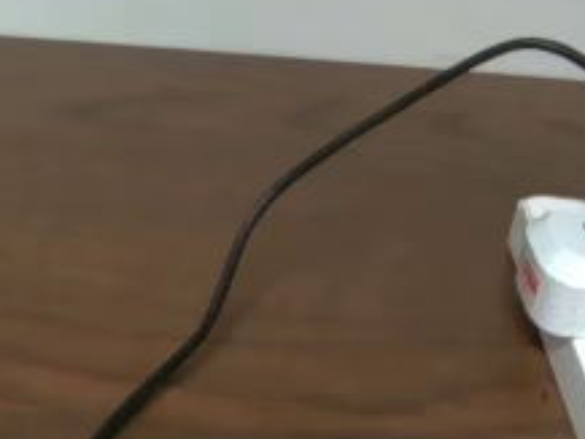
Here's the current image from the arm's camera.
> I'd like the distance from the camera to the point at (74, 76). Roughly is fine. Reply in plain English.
The distance between the lens and the point at (74, 76) is 56 cm.
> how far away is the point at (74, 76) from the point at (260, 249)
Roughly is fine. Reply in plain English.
From the point at (260, 249) to the point at (74, 76) it is 22 cm.
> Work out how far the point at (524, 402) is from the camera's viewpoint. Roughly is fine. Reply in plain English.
The camera is separated from the point at (524, 402) by 35 cm.
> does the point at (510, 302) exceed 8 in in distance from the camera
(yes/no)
yes
